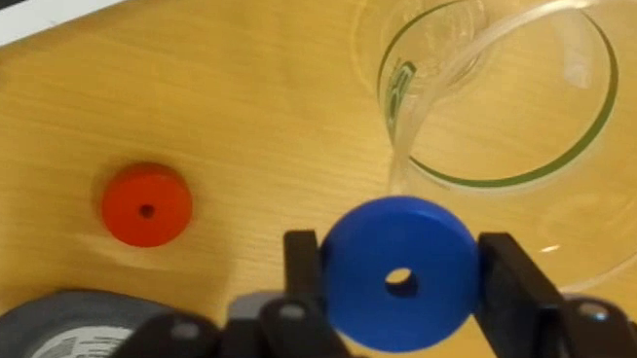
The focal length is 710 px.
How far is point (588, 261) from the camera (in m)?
0.350
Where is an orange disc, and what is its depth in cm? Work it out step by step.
Pixel: (148, 203)
Opposite edges: (101, 205), (192, 205)
Span in pixels = 192 - 101 = 91 px
True span ≈ 3.7 cm
Depth = focal length * true span / span in pixels = 710 * 3.7 / 91 = 28.9 cm
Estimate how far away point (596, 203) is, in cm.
33.1
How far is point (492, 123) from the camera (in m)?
0.307
